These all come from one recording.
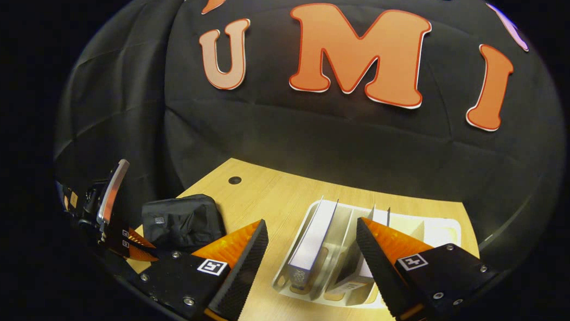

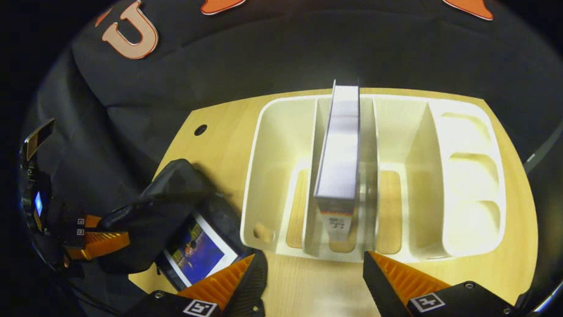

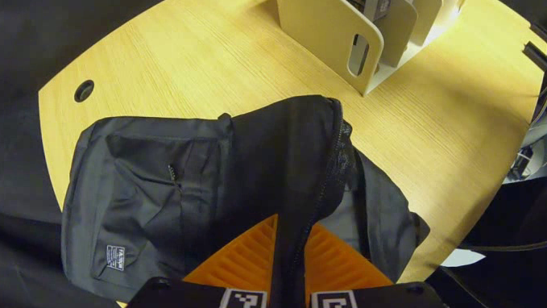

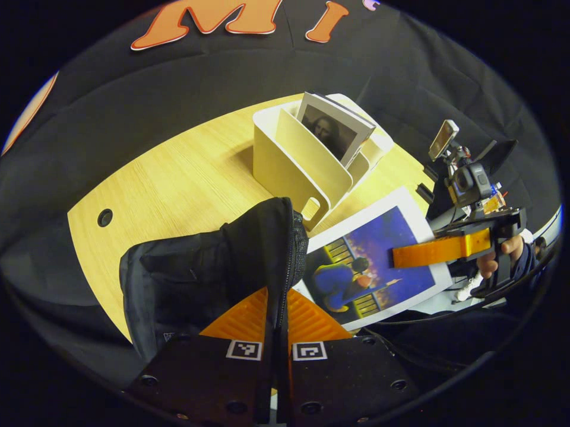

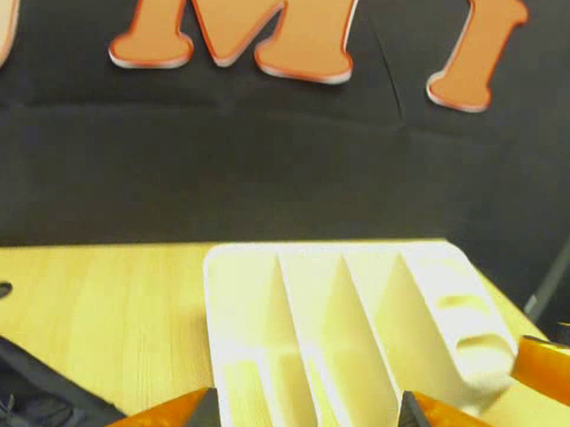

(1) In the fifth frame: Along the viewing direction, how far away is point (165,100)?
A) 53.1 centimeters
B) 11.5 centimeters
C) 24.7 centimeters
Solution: A
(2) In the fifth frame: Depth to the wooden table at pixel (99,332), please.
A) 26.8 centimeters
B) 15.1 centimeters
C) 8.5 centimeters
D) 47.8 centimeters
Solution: D
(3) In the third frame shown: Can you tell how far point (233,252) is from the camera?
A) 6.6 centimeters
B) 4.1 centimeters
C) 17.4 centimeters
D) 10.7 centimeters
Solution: D
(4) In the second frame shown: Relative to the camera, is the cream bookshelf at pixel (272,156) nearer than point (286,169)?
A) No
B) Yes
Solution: B
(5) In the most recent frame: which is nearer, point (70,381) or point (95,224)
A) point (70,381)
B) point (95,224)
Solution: A
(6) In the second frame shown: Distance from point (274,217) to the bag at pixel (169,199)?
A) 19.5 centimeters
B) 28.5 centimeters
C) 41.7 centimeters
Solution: A
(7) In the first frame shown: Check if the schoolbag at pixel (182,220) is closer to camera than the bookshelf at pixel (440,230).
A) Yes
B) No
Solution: B
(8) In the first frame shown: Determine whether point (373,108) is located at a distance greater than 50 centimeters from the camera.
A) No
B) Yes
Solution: A
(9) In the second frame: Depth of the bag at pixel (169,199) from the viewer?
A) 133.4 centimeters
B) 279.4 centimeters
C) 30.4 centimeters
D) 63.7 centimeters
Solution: C
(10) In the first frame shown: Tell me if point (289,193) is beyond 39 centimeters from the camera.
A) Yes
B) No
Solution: A
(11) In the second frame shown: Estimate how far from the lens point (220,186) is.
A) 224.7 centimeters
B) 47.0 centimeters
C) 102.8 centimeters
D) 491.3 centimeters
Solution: B
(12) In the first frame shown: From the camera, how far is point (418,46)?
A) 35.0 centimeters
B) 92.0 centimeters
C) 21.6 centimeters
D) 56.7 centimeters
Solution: C
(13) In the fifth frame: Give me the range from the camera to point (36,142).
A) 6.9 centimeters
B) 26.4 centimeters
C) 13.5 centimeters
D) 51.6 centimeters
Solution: D
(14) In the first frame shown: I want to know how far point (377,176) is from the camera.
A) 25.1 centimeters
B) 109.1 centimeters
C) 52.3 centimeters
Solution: C
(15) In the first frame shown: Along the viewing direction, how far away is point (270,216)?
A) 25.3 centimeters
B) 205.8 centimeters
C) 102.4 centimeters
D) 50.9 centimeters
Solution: D
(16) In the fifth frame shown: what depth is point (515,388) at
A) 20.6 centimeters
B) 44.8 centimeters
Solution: B
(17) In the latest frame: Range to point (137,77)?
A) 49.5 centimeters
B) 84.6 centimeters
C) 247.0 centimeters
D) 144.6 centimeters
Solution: A
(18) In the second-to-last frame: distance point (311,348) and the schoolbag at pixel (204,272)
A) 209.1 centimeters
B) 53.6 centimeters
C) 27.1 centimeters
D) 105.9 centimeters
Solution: C
